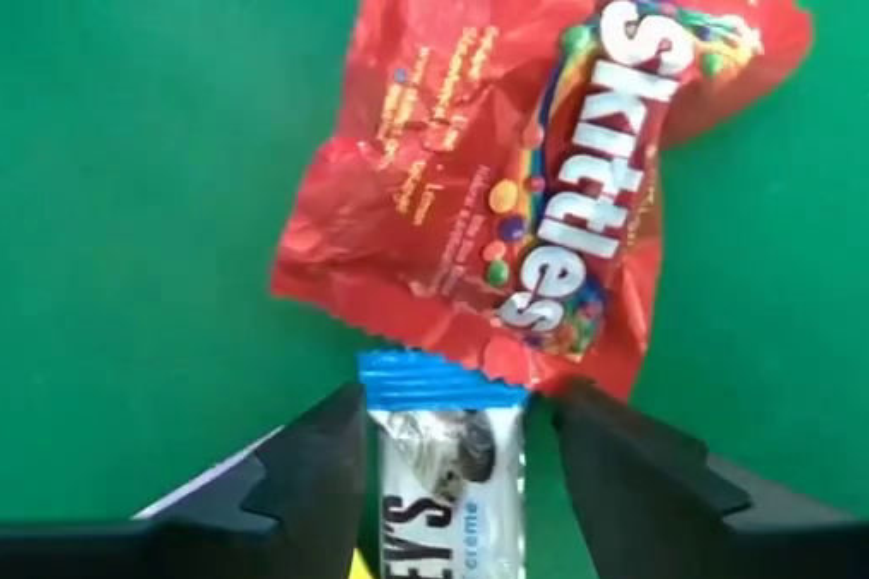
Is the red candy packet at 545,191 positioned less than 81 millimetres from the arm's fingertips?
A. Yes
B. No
A

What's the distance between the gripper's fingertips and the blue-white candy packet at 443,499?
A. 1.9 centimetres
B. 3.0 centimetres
A

